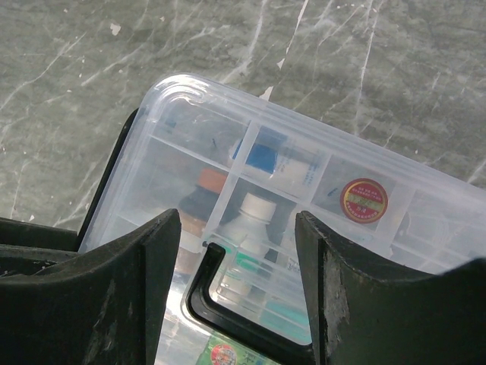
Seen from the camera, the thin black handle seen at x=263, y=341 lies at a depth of 6 in.
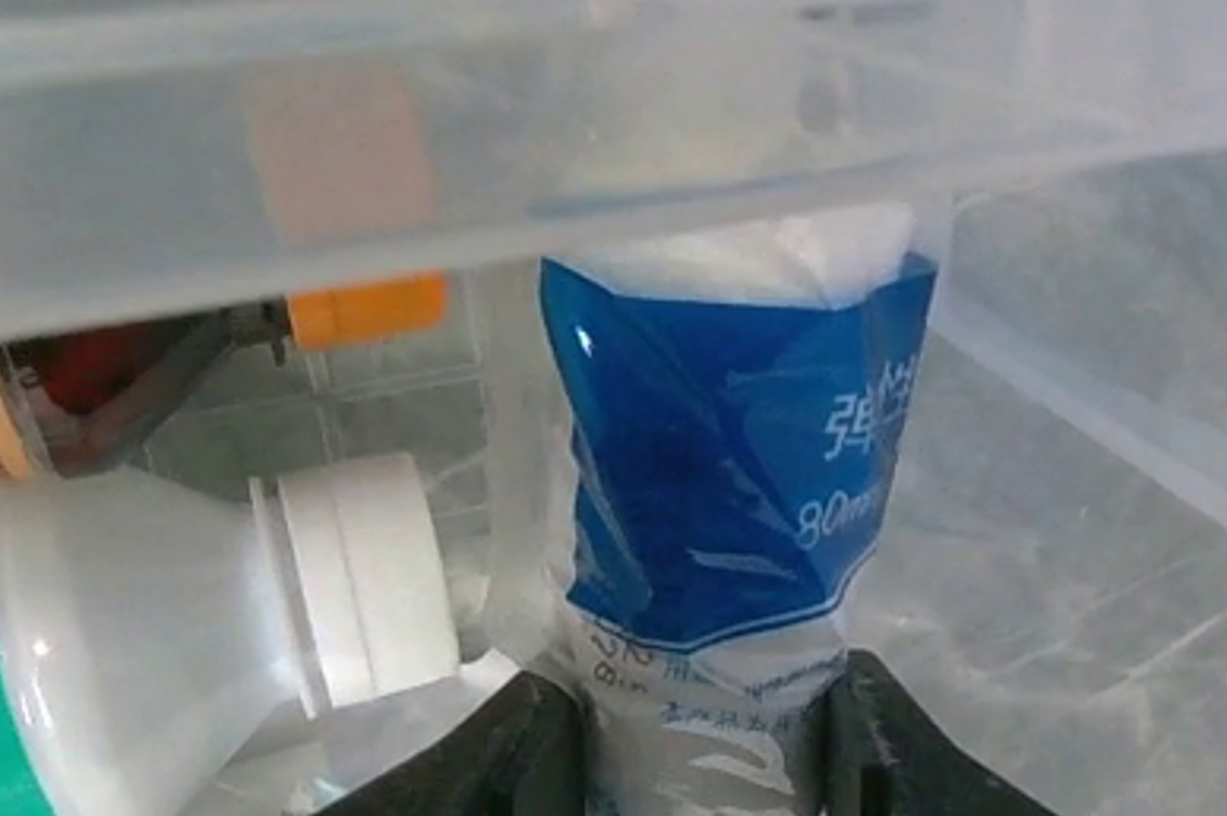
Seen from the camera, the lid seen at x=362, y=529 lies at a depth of 6 in.
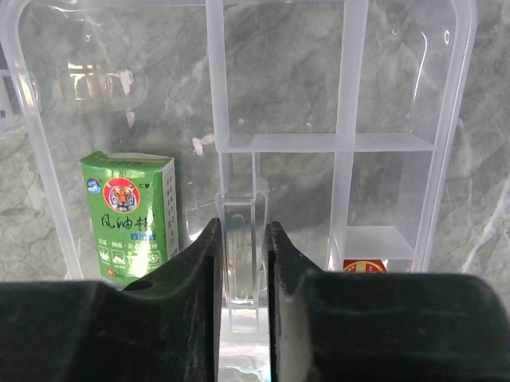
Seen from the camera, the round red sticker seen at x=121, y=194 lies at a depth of 5 in.
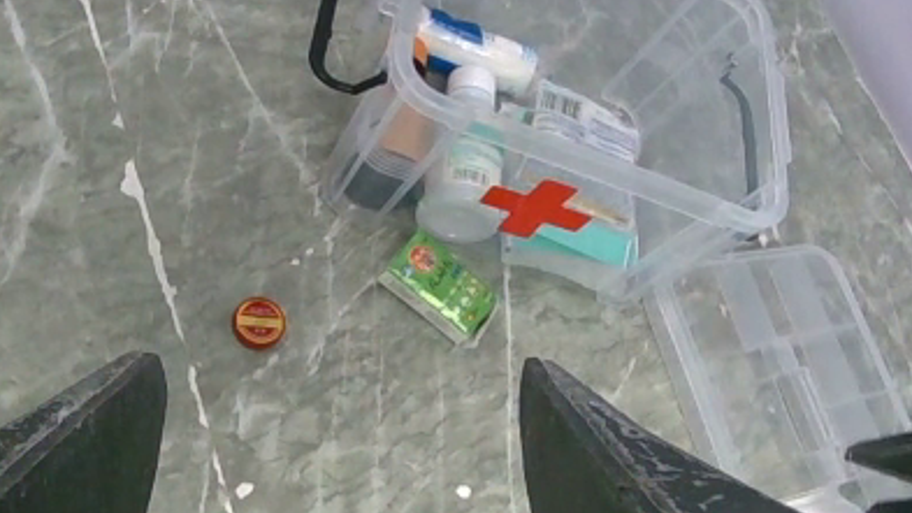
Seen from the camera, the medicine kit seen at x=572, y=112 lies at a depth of 21 in.
